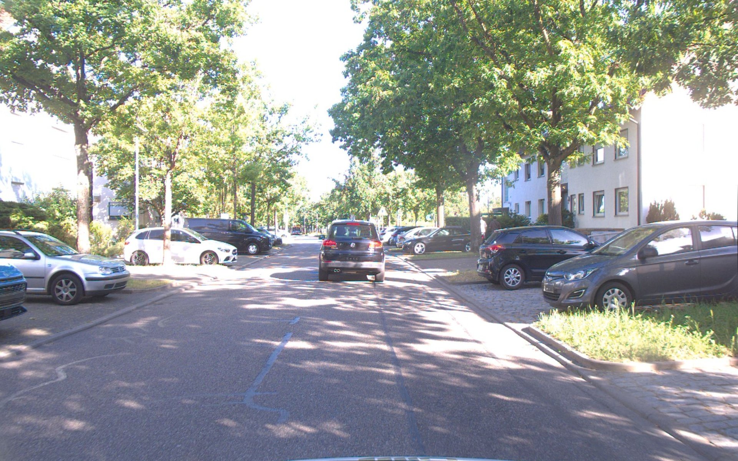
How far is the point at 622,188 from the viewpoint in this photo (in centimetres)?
3234

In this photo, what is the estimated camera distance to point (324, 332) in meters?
8.79

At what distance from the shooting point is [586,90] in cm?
1559

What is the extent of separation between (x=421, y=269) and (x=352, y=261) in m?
7.15

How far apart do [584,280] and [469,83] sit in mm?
9377

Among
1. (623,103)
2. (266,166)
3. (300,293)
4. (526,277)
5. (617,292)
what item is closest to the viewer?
(617,292)

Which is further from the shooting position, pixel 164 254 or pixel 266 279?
pixel 164 254

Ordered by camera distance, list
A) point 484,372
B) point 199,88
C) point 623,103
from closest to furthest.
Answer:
1. point 484,372
2. point 623,103
3. point 199,88

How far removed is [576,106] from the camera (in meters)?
18.5

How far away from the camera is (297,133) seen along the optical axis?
45.5m

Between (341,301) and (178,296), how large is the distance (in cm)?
408

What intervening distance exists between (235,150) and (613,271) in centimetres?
3086

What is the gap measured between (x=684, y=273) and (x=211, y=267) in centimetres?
1597

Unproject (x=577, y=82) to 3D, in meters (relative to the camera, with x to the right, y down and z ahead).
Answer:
(5.13, -3.50, 15.73)

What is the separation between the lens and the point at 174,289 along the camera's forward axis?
15.2 metres

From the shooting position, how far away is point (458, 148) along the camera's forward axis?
31.9 metres

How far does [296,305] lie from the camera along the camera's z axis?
1160 centimetres

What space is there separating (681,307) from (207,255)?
756 inches

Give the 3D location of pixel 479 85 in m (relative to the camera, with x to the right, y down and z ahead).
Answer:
(3.38, -4.36, 20.06)

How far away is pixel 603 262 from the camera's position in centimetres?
1012

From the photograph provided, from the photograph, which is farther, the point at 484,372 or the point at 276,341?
the point at 276,341

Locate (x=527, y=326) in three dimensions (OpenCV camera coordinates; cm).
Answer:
(242, 150, 982)

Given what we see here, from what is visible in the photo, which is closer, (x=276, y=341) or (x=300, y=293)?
(x=276, y=341)
